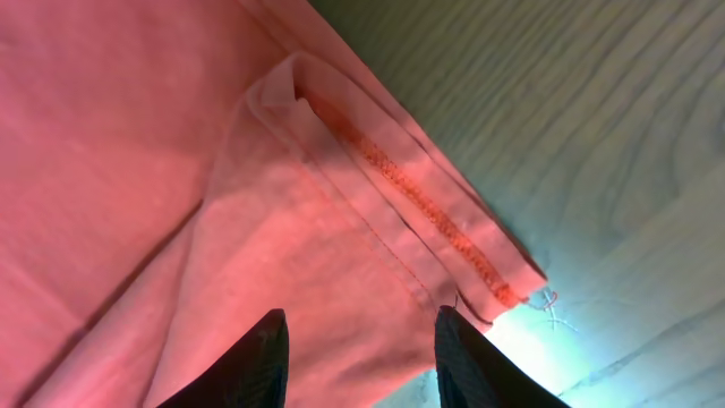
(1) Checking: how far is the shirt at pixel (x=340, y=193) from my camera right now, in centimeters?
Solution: 15.4 centimeters
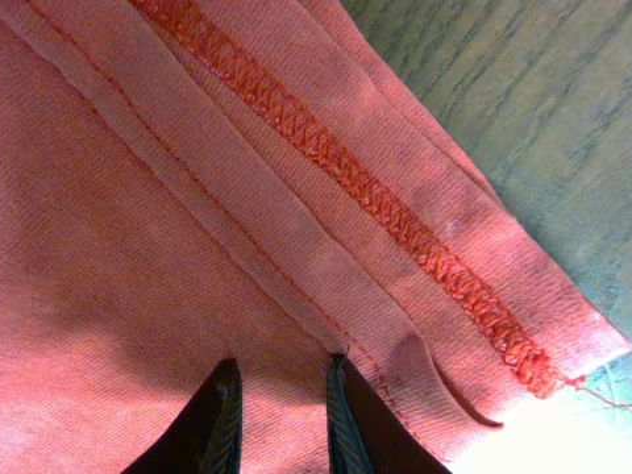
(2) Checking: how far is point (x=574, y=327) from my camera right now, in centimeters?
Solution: 9.8 centimeters
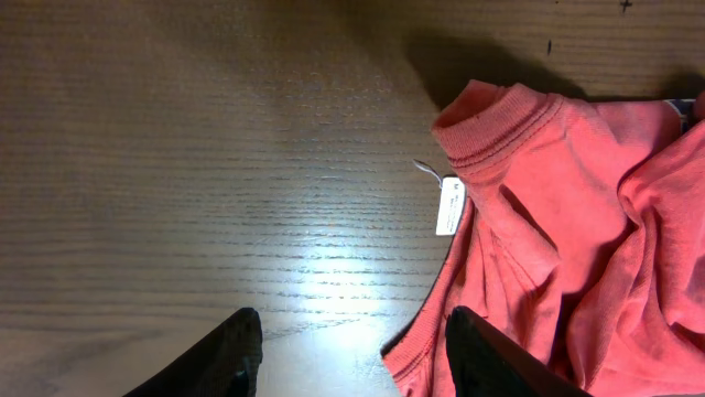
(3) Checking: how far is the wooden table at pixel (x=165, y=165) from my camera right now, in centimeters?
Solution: 16.7 centimeters
